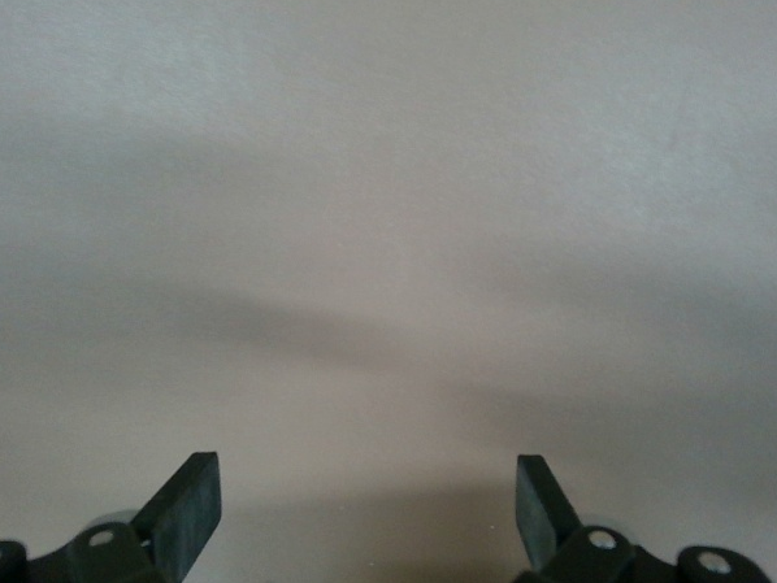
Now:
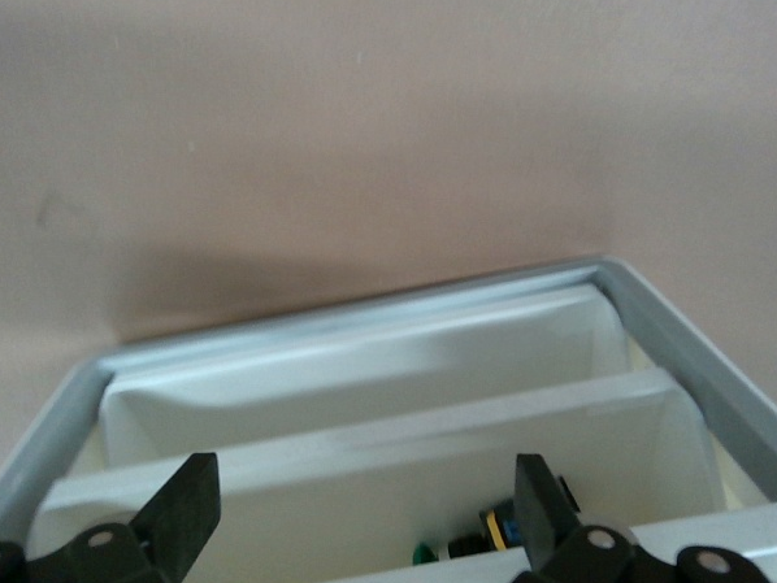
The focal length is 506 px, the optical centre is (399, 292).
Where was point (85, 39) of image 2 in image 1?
[326, 510]
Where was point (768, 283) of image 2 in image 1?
out of view
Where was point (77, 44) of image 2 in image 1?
[320, 512]
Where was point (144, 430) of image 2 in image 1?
out of view
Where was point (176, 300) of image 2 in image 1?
out of view
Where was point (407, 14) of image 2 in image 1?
hidden
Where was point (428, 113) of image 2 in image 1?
hidden
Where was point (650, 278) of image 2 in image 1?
out of view
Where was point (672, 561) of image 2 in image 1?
on the gripper
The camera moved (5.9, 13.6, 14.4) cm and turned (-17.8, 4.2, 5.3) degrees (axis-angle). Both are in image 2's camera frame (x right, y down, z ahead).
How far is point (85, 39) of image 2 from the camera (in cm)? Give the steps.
Same point in image 1: (326, 510)
Lens distortion: small
Without the rotation = (326, 510) rotated by (17.8, -4.2, -5.3) degrees = (307, 349)
Disparity in y = 349 - 39 = 310 px
Pixels from centre = 349 - 292 = 57 px
Depth = (focal length · move down - pixels from centre · move ahead) / disparity = (506 · 13.6 - 57 · 14.4) / 310 = (6881.6 - 820.8) / 310 = 6060.8 / 310 = 19.6 cm
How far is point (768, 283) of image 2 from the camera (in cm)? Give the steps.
Same point in image 1: out of view, so can't triangulate
Estimated depth ≈ 28.0 cm
